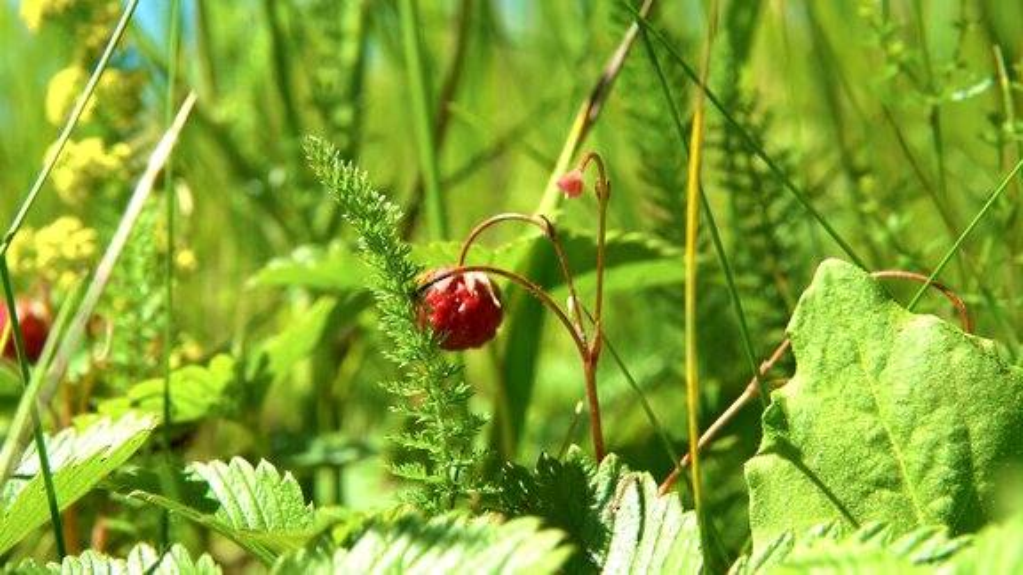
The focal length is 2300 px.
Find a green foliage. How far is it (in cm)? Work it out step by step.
Location: (409, 341)
Opposite edges: (324, 142), (459, 497)
Span in the image = √((459 − 324)² + (497 − 142)²) = 380 px
Real span ≈ 5.4 cm
Depth = focal length × real span / span in the image = 2300 × 5.4 / 380 = 32.7 cm
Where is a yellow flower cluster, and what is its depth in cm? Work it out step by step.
Location: (105, 93)
Opposite edges: (47, 94), (141, 96)
Span in the image = √((141 − 47)² + (96 − 94)²) = 94 px
Real span ≈ 1.9 cm
Depth = focal length × real span / span in the image = 2300 × 1.9 / 94 = 46.5 cm
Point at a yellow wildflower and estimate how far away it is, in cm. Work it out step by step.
Location: (54, 251)
Opposite edges: (9, 259), (95, 242)
Span in the image = √((95 − 9)² + (259 − 242)²) = 88 px
Real span ≈ 1.7 cm
Depth = focal length × real span / span in the image = 2300 × 1.7 / 88 = 44.4 cm
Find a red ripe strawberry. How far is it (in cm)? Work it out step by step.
Location: (460, 309)
Opposite edges: (423, 295), (499, 325)
Span in the image = √((499 − 423)² + (325 − 295)²) = 82 px
Real span ≈ 1.3 cm
Depth = focal length × real span / span in the image = 2300 × 1.3 / 82 = 36.5 cm
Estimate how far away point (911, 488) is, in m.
0.329
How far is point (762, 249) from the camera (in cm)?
48.7
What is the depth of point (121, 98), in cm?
47.7
